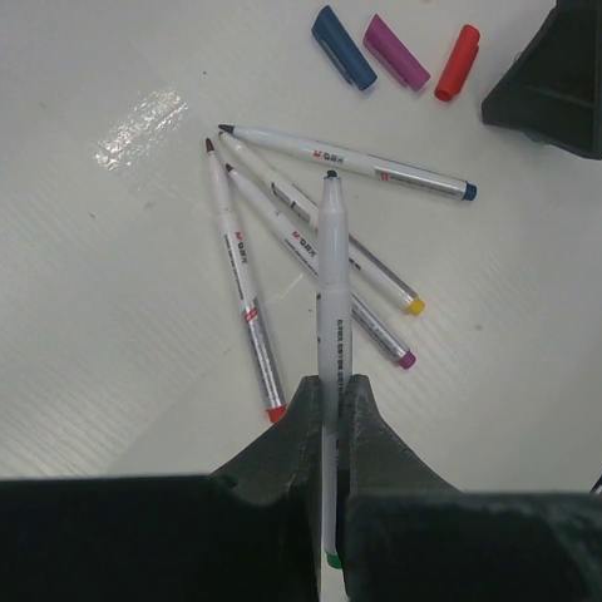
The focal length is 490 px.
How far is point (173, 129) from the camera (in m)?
0.22
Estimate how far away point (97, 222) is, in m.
0.21
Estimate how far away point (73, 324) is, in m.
0.21
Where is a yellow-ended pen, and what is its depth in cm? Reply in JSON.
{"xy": [384, 276], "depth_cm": 24.5}
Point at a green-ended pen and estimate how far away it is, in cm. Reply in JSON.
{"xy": [331, 289], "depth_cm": 13.3}
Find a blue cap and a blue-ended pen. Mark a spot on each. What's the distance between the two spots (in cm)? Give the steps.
Blue cap: at (343, 47), depth ≈ 24.0 cm
Blue-ended pen: at (371, 166), depth ≈ 24.4 cm
Offset across the image ≈ 6.0 cm
Depth offset = 24.4 - 24.0 = 0.4 cm
Straight-line distance = √(offset across the image² + depth offset²) = √(6.0² + 0.4²) = 6.0 cm
